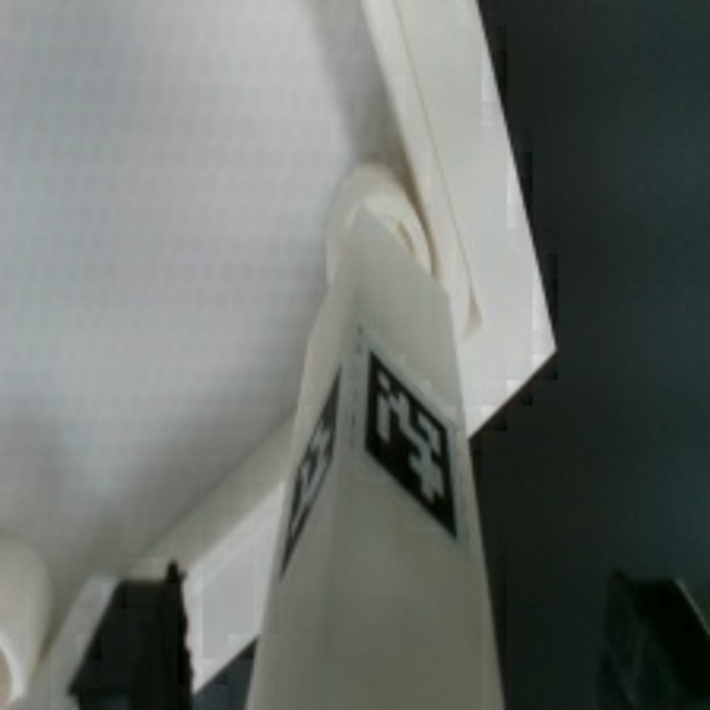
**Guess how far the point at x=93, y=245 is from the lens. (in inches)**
It's roughly 6.8in from the lens.

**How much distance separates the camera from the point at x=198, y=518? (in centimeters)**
About 19.5cm from the camera.

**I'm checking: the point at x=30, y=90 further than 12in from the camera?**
No

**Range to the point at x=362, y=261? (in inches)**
4.8in or so.

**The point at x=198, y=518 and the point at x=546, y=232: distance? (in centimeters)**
They're about 14.8cm apart.

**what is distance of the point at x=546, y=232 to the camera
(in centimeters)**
The depth is 19.1cm.

